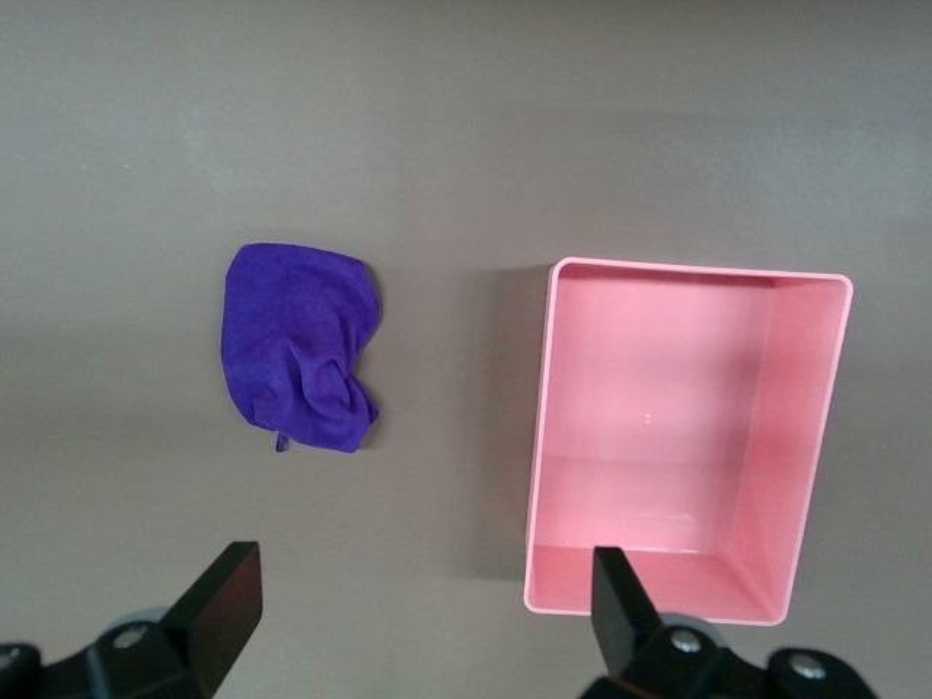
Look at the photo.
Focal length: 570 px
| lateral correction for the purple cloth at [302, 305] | left |
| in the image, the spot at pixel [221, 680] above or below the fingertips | below |
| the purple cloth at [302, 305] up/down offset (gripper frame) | up 0.060 m |
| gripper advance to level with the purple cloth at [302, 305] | 0.389 m |
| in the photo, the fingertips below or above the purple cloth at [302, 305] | below |
